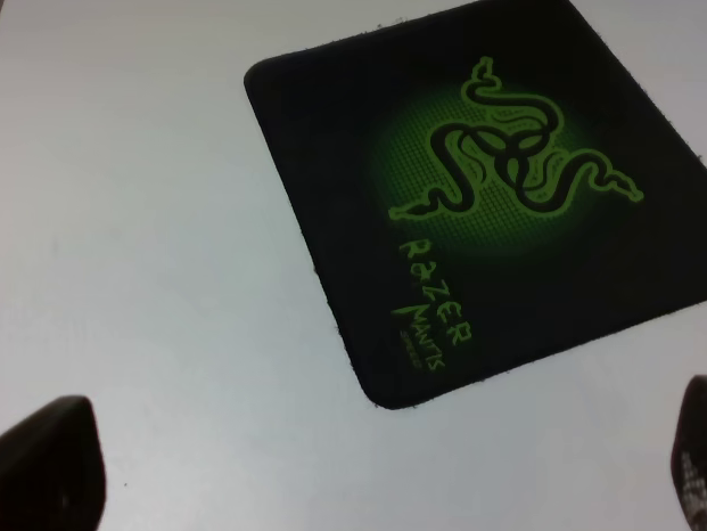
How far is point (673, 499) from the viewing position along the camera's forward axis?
3.77 inches

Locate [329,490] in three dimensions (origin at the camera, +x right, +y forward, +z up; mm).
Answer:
(-12, 346, -112)

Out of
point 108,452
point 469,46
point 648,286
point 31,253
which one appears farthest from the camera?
point 469,46

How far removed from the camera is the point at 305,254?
0.419 metres

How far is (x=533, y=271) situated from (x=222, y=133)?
22.7cm

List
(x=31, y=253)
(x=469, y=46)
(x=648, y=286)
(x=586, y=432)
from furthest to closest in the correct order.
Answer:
(x=469, y=46)
(x=31, y=253)
(x=648, y=286)
(x=586, y=432)

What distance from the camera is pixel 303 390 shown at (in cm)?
37.5

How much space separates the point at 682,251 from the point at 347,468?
0.756 feet

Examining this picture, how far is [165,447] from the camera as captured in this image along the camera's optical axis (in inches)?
4.43

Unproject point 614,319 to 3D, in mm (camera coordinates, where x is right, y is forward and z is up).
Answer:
(145, 383, -30)

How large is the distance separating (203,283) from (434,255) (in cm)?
13.9

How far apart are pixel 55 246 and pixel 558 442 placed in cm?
31.7

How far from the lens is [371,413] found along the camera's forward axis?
36.5 centimetres

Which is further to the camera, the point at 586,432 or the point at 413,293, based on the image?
the point at 413,293

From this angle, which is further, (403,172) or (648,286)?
(403,172)

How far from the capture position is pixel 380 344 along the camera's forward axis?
383mm

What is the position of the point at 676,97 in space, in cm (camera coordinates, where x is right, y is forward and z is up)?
(21.8, 46.8, 11.3)

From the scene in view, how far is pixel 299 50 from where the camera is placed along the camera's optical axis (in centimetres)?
51.0

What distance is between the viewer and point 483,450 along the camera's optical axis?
1.154 ft

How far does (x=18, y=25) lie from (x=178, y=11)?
124 mm

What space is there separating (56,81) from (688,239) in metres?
0.441

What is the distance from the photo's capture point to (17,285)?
0.420m

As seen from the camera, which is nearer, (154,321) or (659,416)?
(659,416)
